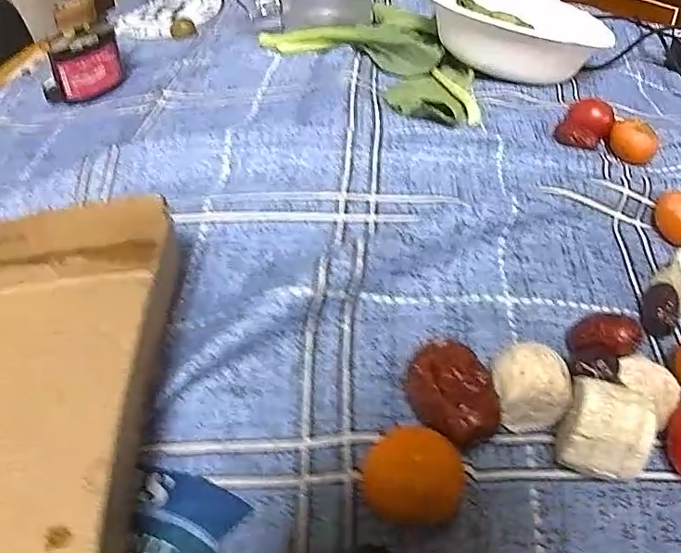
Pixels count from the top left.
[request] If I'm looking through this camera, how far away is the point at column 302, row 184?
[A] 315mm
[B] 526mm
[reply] A
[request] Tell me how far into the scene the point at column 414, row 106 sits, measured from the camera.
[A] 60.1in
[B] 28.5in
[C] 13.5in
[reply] C
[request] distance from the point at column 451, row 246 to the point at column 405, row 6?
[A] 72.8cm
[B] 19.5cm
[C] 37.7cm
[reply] C
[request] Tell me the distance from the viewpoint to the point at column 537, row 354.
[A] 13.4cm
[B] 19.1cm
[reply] B
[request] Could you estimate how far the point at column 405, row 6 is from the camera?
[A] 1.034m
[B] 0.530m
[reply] B
